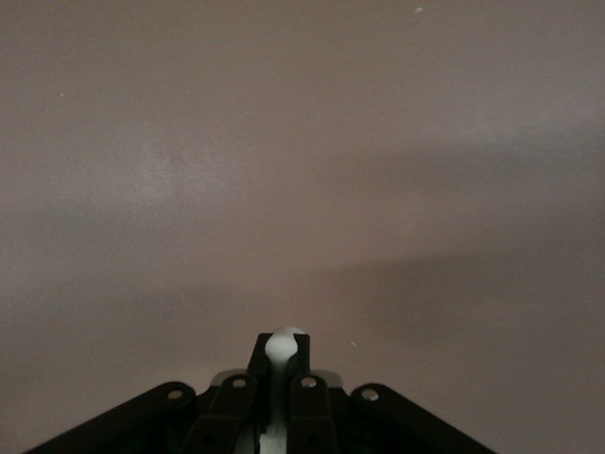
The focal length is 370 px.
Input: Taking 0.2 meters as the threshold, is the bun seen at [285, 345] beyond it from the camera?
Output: No.
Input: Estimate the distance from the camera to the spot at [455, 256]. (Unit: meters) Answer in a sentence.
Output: The camera is separated from the spot at [455, 256] by 0.270 meters.
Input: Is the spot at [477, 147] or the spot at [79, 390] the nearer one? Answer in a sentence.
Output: Of the two, the spot at [477, 147] and the spot at [79, 390], the one nearest the camera is the spot at [477, 147].
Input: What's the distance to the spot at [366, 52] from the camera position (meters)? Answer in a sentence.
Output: The image puts the spot at [366, 52] at a depth of 0.251 meters.
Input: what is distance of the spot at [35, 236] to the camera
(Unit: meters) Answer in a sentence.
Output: The distance from the camera to the spot at [35, 236] is 0.283 meters.
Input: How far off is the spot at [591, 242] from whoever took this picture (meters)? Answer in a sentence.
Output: The spot at [591, 242] has a depth from the camera of 0.264 meters.
